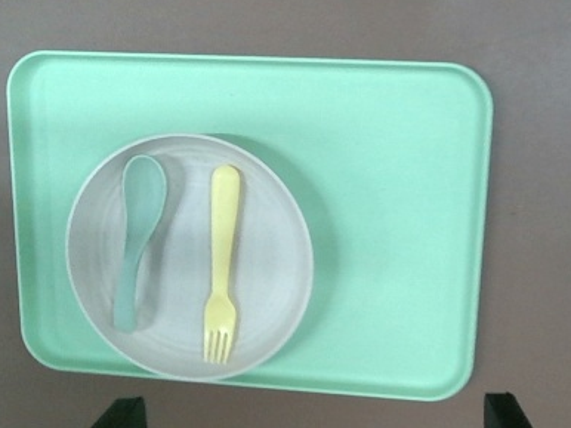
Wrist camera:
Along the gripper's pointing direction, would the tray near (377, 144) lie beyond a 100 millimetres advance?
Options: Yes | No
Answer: Yes
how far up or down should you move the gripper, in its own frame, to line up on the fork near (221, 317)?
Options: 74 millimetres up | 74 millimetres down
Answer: 74 millimetres down
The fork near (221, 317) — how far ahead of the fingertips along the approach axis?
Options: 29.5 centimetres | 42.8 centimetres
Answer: 29.5 centimetres
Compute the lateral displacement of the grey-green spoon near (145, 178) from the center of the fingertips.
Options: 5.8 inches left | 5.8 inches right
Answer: 5.8 inches left
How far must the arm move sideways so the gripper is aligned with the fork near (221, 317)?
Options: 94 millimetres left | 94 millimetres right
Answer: 94 millimetres left
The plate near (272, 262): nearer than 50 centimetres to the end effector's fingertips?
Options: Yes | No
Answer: Yes
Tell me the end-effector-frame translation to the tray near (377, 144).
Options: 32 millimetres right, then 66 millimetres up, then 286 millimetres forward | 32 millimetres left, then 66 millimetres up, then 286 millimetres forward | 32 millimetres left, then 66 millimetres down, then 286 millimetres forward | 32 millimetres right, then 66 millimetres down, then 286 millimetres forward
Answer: 32 millimetres right, then 66 millimetres up, then 286 millimetres forward
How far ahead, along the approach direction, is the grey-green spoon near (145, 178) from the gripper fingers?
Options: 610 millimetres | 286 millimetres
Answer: 286 millimetres
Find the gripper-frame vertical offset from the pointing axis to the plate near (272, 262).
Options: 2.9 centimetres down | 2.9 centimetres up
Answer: 2.9 centimetres down
